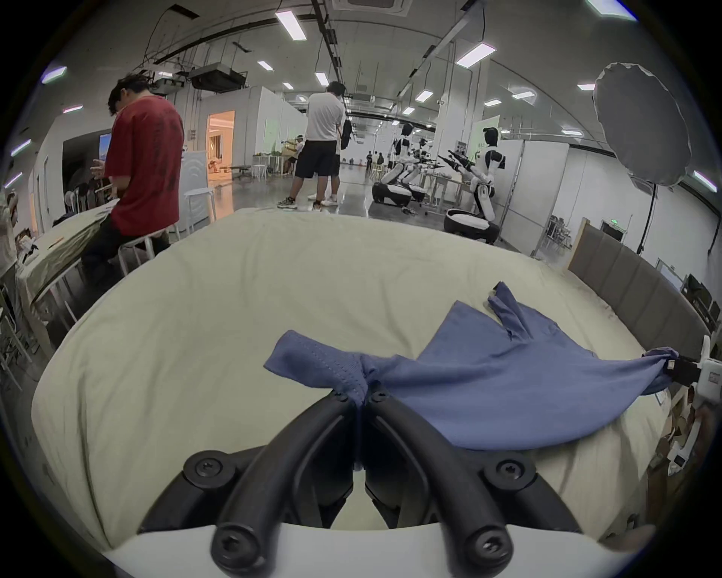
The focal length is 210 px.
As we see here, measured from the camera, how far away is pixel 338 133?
2.14 metres

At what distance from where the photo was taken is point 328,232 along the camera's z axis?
682 mm

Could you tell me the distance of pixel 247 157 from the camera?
17.066 feet

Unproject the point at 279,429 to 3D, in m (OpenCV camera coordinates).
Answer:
(-0.084, 0.142, 0.177)

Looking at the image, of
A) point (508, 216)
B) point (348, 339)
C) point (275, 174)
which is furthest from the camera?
point (275, 174)

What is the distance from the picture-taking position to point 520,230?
2568 mm

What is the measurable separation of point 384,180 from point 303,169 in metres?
1.79

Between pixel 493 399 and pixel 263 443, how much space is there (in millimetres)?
263

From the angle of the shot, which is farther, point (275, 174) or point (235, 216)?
point (275, 174)

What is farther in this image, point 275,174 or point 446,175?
point 275,174

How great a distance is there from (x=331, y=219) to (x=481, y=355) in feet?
2.34

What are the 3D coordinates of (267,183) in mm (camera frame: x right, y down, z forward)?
(-2420, -2768, 4758)

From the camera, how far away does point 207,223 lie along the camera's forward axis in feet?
6.33

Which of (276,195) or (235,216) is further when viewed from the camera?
(276,195)

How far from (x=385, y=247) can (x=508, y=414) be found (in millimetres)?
544

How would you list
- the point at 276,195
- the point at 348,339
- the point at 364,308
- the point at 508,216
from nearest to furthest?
the point at 348,339, the point at 364,308, the point at 508,216, the point at 276,195

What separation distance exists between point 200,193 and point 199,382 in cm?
189.6

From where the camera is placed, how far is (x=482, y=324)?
0.37m

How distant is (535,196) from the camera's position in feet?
7.14

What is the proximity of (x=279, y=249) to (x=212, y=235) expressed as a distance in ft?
0.92

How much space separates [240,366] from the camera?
230 mm

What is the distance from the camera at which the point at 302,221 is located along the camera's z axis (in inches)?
29.88

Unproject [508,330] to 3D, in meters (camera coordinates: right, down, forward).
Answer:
(0.301, 0.083, 0.366)
